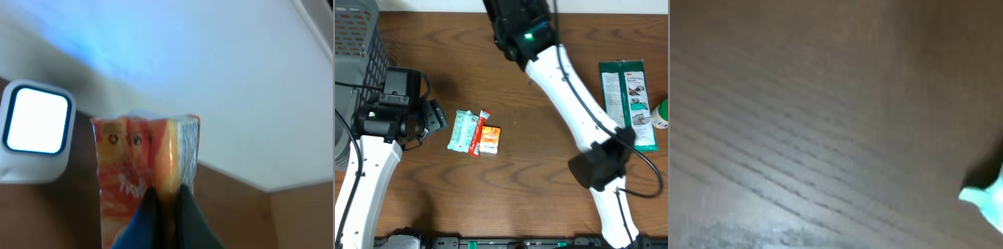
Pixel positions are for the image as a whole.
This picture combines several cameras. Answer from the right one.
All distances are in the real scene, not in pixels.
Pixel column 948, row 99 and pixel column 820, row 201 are 8.4 centimetres apart.
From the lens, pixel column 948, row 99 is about 26.1 centimetres away.
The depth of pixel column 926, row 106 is 26.2 centimetres.
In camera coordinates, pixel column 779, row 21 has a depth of 26.6 centimetres.
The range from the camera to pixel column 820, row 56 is 26.6 centimetres.
